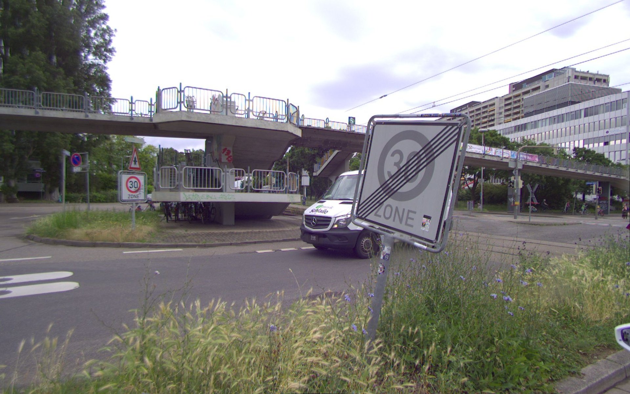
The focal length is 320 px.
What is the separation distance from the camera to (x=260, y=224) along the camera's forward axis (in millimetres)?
14381

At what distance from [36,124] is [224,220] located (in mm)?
13181

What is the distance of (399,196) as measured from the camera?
243 cm

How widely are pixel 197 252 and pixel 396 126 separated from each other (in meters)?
6.98

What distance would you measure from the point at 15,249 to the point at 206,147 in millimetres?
14068

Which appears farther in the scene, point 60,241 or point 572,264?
point 60,241

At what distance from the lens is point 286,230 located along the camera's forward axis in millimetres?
12406

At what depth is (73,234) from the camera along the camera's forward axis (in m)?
9.83

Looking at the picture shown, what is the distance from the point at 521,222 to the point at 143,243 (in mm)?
18843

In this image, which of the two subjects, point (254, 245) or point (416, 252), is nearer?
point (416, 252)

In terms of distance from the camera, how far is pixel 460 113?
83.4 inches

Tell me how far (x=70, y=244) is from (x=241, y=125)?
22.6 feet

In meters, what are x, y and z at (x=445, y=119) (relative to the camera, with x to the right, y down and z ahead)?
(0.86, -0.52, 2.17)

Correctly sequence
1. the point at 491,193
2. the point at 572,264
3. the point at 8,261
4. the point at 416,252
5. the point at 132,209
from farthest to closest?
the point at 491,193 → the point at 132,209 → the point at 416,252 → the point at 8,261 → the point at 572,264

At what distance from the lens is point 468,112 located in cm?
213

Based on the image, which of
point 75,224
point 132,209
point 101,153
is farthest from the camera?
point 101,153

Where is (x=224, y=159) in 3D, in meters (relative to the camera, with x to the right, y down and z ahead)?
(-4.37, -1.79, 15.16)

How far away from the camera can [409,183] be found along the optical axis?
2.37m

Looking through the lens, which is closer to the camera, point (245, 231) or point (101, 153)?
point (245, 231)

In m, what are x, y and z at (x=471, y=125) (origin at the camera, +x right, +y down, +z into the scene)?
(1.03, -0.47, 2.16)

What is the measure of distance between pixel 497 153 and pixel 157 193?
32924 millimetres

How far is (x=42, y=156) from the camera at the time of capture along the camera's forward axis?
39525 millimetres

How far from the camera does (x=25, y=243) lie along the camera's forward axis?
9.18m
